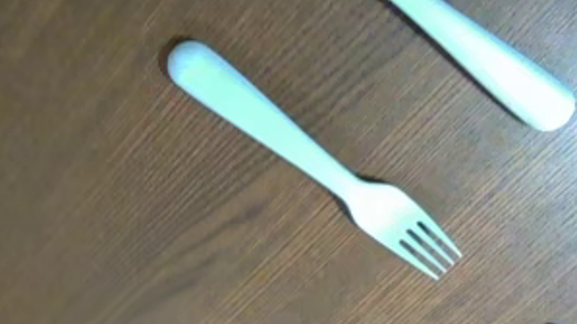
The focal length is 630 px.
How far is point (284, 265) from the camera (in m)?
0.312
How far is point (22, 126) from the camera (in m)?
0.306
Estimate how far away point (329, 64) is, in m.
0.283
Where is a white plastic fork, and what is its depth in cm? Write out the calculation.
Location: (384, 209)
Endpoints: (171, 52), (452, 263)
Apparent size = √((452 − 171)² + (263 − 52)²) = 351 px
True size ≈ 16.8 cm
Distance = focal length × true size ÷ apparent size = 630 × 16.8 ÷ 351 = 30.2 cm
